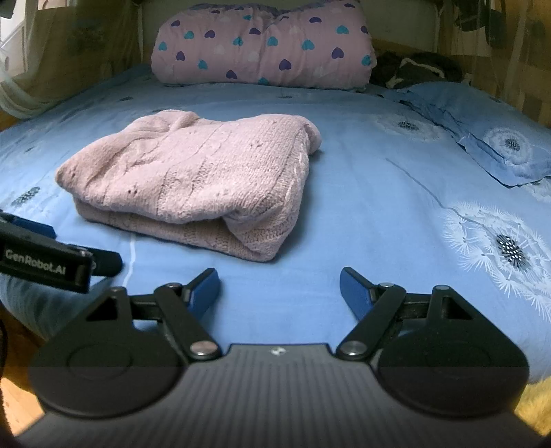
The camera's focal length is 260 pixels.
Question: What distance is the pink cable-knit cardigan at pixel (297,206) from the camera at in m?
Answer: Pink cable-knit cardigan not visible

Question: Guess how far the heart-print quilt roll at pixel (264,51) is from the lens. I need it in m.
Answer: Roughly 0.741 metres

